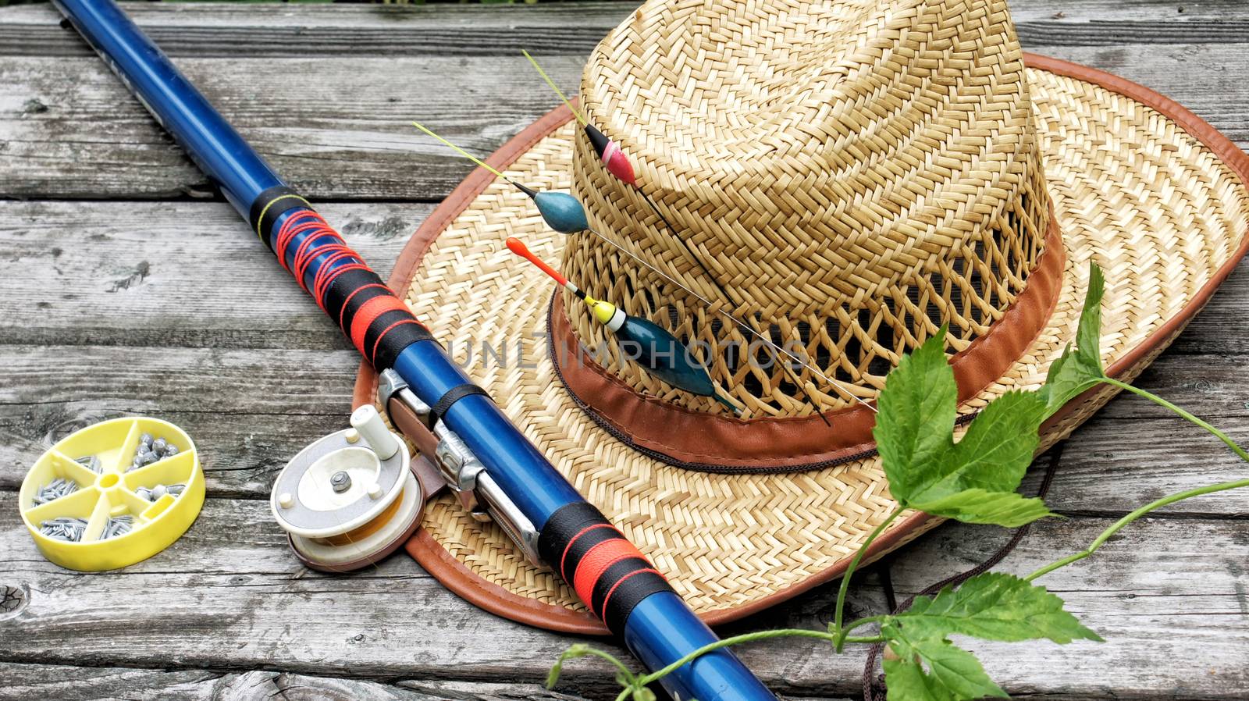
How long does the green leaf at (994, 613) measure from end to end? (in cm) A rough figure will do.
Physically, the green leaf at (994, 613) is about 6 cm in length.
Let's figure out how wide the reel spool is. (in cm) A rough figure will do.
In reality, the reel spool is 6 cm wide.
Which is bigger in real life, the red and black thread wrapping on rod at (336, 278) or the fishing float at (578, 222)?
If the red and black thread wrapping on rod at (336, 278) and the fishing float at (578, 222) were placed side by side, the bigger would be the fishing float.
